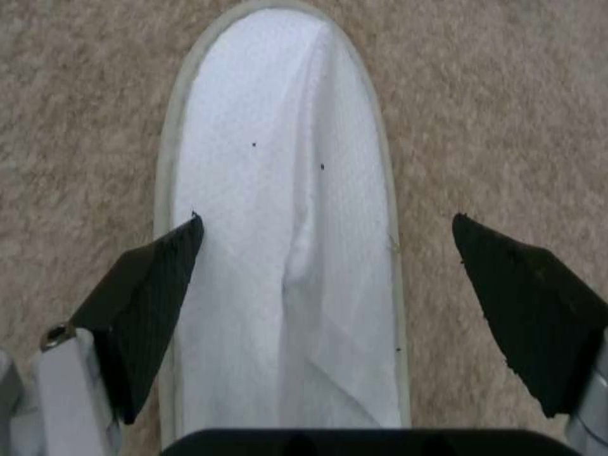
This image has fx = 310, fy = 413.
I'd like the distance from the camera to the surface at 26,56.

4.9 in.

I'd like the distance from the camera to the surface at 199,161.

5.1 in.

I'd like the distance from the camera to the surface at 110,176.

4.7 in.

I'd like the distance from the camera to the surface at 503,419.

5.1 in.

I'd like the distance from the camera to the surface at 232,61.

5.7 in.

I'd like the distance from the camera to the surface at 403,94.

6.6 in.

